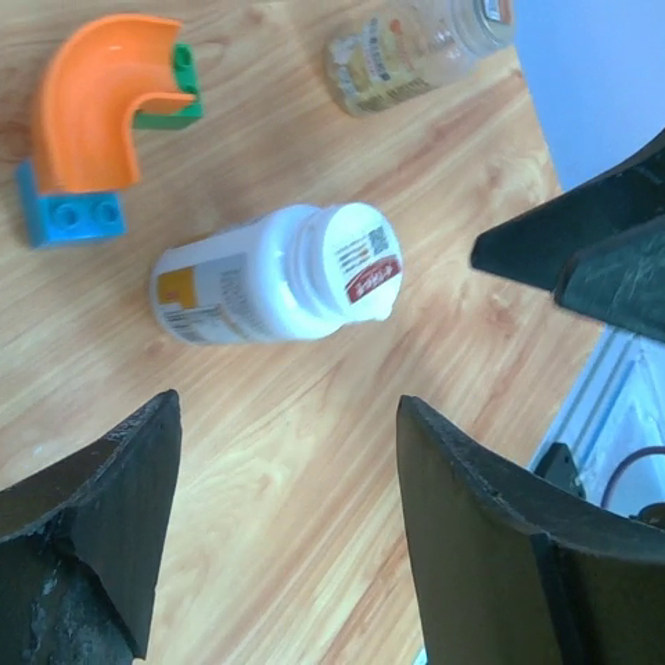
The white cap has a depth from the camera of 0.199m.
Distance from the fingertips to the pill bottle at 294,276: 0.065m.
Relative to the end effector, the white cap falls on the right.
